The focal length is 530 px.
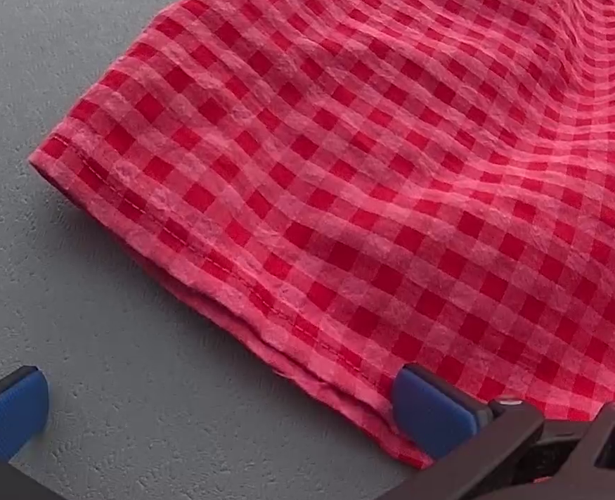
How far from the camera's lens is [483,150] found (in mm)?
197

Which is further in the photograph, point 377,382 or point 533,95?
point 533,95

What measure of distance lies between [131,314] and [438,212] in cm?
10.3

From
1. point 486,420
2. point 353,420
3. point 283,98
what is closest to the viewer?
point 486,420

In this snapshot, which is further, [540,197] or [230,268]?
[540,197]

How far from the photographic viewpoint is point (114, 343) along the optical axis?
14.6 centimetres

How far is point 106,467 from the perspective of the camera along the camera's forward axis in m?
0.131

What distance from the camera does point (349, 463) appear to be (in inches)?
5.59

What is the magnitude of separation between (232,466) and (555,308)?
0.114 m

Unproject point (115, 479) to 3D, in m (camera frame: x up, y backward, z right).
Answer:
(-0.065, -0.130, -0.051)

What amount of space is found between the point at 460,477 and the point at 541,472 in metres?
0.030

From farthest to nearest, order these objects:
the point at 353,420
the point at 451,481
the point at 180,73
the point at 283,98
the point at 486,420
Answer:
the point at 283,98 → the point at 180,73 → the point at 353,420 → the point at 486,420 → the point at 451,481

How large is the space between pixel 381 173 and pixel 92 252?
10.1 centimetres

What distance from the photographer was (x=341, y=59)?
198 mm

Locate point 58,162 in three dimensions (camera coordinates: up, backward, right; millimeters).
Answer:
(27, -143, -73)

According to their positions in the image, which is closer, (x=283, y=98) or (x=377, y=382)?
(x=377, y=382)

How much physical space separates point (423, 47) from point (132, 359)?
168 mm

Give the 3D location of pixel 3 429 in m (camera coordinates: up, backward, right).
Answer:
(-0.041, -0.099, -0.067)

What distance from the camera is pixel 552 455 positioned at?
90 mm

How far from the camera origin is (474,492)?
73 mm

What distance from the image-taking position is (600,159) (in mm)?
183

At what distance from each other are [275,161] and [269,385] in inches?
2.95

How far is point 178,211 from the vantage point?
0.496 ft
